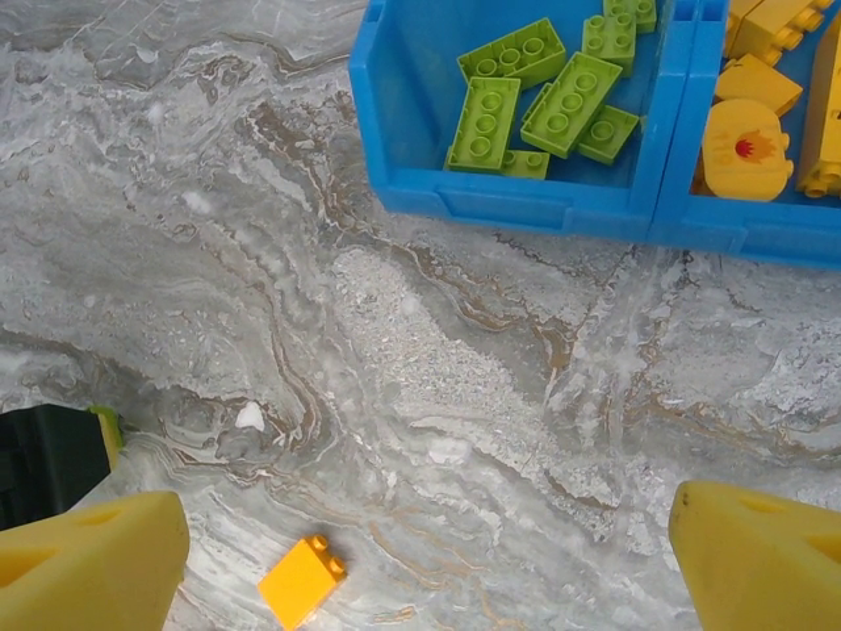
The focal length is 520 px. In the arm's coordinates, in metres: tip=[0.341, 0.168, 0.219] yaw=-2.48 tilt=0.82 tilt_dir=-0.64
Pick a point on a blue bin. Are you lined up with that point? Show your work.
Blue bin: at (410, 88)
Spot straight below the gripper: (528, 501)
Error right in the image ~ -0.042 m
Error up in the image ~ 0.225 m
Image right, in the arm's axes = (cos(yaw), sin(yaw)) = (cos(-2.48), sin(-2.48)) = (-0.789, -0.614)
Image up, in the arm's axes = (-sin(yaw), cos(yaw)) = (0.614, -0.789)
Move = error right * image right + error up * image up = -0.042 * (-0.789, -0.614) + 0.225 * (0.614, -0.789) = (0.171, -0.152) m
Goal = tip + move = (0.341, 0.168) + (0.171, -0.152) = (0.512, 0.016) m
Distance to move = sqrt(0.171**2 + (-0.152)**2) = 0.229 m
Lined up (within 0.02 m)? 0.229 >= 0.02, so no
